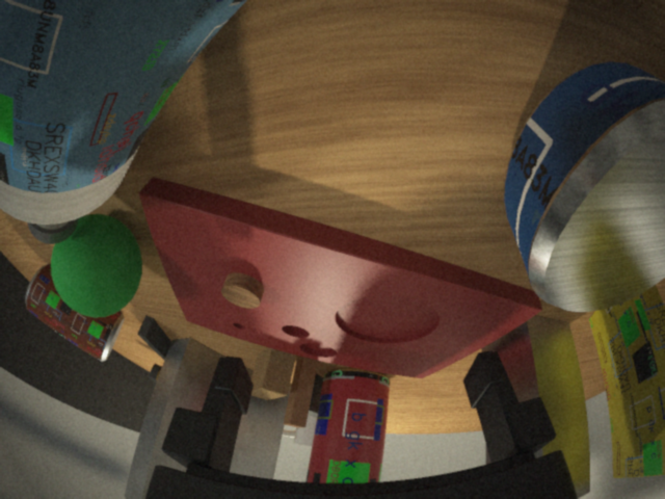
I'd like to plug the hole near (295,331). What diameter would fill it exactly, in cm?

1.8

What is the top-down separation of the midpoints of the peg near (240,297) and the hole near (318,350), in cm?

8.2

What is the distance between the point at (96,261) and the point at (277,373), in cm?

15.4

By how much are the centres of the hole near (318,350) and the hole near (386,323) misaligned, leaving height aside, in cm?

6.7

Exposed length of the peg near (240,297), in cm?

0.7

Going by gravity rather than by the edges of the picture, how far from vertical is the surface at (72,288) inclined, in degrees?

54

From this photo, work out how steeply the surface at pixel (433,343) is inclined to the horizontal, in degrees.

0

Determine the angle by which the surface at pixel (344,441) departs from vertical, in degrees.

0

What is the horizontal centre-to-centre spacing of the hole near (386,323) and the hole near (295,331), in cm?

5.8

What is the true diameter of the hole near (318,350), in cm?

2.7

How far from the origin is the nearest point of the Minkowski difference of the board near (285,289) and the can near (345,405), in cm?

2.6

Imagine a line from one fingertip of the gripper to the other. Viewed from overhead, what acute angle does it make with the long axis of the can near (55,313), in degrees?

44

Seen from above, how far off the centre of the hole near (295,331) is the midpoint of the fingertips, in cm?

4.9

